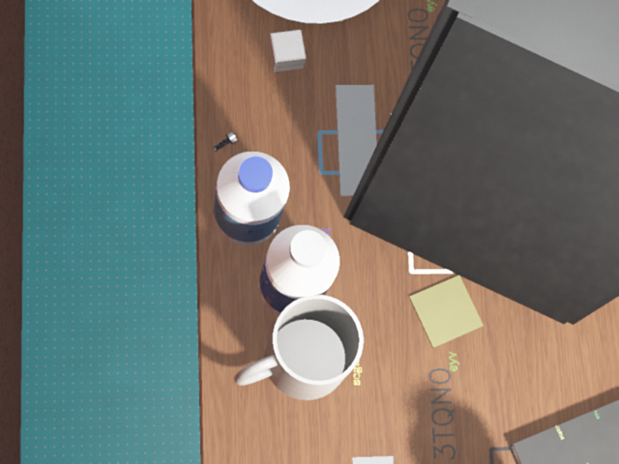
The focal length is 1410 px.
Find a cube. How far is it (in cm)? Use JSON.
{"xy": [286, 50], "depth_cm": 137.2}
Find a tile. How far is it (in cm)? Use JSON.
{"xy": [446, 311], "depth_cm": 135.3}
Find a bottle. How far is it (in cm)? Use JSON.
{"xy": [250, 198], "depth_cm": 124.3}
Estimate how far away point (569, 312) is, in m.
1.323
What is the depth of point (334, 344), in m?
1.334
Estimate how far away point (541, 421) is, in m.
1.340
